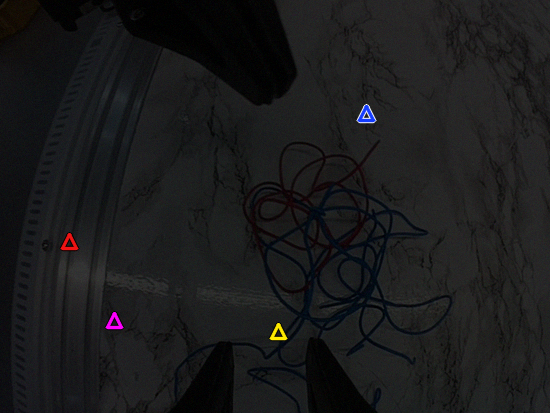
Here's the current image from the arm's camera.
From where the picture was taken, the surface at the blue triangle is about 219 mm away.
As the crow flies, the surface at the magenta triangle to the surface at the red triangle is 85 mm.
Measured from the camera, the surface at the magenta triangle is 194 mm away.
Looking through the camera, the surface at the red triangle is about 220 mm away.
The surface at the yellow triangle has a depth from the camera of 181 mm.
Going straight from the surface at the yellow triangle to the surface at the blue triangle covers 174 mm.
